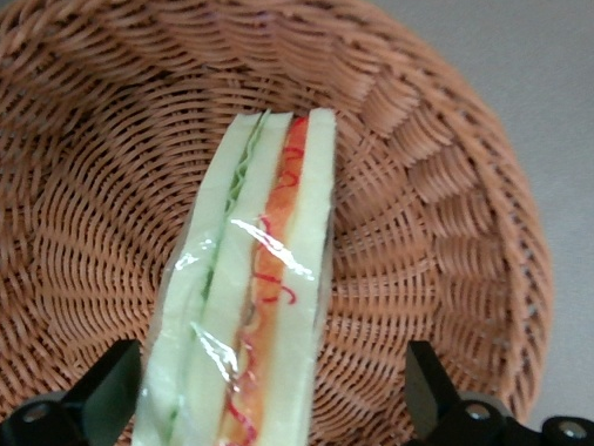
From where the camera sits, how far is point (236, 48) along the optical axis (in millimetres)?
193

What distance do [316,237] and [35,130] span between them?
152 mm

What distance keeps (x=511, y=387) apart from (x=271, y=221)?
12.5 centimetres

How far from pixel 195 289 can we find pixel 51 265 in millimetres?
139

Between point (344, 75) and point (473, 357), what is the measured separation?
0.14 meters

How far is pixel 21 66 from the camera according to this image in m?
0.19

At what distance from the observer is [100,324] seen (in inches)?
10.11

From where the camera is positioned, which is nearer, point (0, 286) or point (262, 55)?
point (262, 55)

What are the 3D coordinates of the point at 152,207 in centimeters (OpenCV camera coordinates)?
(-7.5, -0.8, 23.8)

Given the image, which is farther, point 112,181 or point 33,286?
point 33,286

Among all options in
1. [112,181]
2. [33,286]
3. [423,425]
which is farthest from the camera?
[33,286]

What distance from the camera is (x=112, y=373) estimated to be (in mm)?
137

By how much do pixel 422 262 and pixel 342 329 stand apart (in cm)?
5.4

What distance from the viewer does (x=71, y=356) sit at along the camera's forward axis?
261mm

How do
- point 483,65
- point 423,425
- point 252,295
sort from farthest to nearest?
point 483,65 → point 252,295 → point 423,425

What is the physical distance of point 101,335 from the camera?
0.26 metres

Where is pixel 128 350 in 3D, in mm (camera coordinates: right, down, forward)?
(-54, 41, 149)

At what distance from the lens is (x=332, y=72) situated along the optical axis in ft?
0.62

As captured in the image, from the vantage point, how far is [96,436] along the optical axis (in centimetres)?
12.9

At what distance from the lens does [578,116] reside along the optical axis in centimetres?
20.6

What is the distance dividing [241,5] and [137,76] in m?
0.07

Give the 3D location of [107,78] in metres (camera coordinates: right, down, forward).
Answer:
(-0.087, -0.067, 0.212)

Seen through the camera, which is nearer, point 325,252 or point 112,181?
point 325,252
